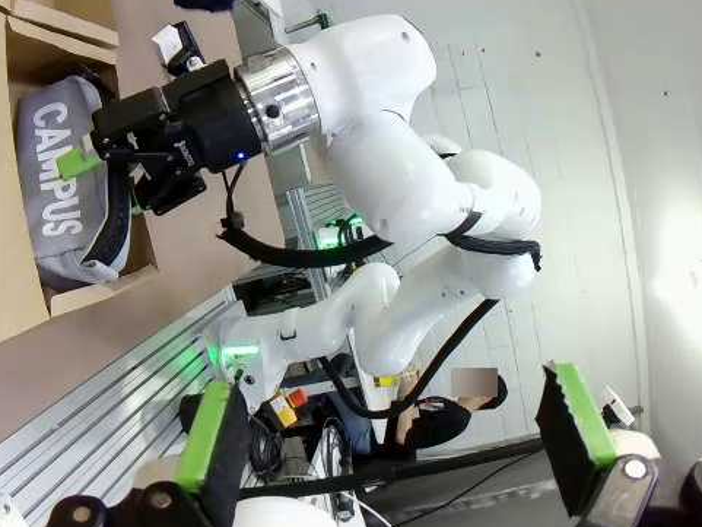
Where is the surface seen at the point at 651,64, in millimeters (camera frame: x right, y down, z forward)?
(1533, -1010, 2268)

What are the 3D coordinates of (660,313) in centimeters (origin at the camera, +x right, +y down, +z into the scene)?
(196.6, 32.7, 296.7)

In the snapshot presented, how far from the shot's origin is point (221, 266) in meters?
0.874

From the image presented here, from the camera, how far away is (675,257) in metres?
2.594

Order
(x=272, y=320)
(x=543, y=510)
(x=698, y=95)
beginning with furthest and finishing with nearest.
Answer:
(x=543, y=510)
(x=698, y=95)
(x=272, y=320)

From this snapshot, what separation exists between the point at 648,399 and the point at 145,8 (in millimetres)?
3928

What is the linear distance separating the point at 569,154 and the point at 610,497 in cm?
346.5

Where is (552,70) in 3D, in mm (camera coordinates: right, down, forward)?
(1288, -1233, 3072)

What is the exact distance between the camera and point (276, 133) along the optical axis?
446mm

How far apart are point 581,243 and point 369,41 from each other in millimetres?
3226

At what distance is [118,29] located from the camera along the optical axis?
653 millimetres

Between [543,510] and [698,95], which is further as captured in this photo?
[543,510]

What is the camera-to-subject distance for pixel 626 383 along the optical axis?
3487 millimetres

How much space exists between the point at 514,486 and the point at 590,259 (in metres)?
1.639

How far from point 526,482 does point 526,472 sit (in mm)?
100

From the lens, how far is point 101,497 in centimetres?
62.1

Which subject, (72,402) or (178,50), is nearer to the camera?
(178,50)

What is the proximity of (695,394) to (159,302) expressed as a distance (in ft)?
10.207

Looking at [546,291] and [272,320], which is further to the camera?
[546,291]

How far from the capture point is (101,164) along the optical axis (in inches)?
16.04

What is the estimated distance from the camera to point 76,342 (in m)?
0.486

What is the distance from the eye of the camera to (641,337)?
335.4 centimetres

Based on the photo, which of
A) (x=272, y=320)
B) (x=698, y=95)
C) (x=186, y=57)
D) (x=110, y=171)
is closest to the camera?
(x=110, y=171)
